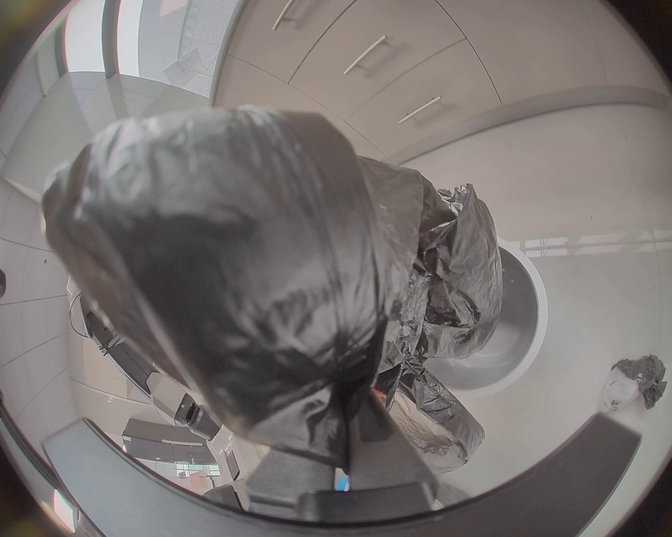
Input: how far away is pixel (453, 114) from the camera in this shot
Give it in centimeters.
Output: 40.0 centimeters from the camera.
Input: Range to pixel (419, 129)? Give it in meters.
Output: About 0.496 meters.
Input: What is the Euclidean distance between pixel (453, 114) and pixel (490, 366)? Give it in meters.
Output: My estimate is 0.685 meters.
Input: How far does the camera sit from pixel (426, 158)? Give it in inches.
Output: Roughly 24.8 inches.
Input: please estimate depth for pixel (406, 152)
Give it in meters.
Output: 0.640 meters, roughly.
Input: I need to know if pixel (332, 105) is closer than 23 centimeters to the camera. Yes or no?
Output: No.
